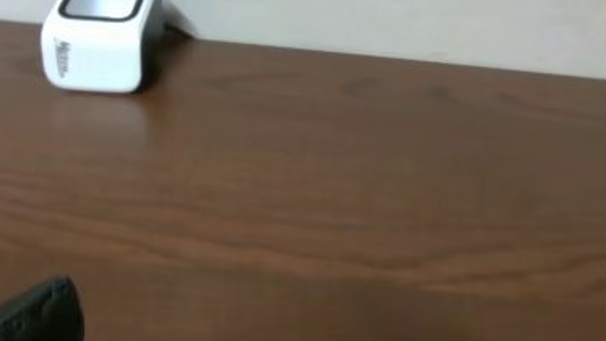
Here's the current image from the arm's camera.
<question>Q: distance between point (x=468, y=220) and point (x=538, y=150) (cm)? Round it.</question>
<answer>13</answer>
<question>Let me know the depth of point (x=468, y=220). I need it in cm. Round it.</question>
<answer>37</answer>
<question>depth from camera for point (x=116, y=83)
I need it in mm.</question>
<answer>480</answer>
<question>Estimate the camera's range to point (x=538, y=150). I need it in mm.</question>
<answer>449</answer>
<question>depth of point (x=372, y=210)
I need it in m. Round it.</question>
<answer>0.38</answer>
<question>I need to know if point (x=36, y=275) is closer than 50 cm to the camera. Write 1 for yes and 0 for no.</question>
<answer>1</answer>
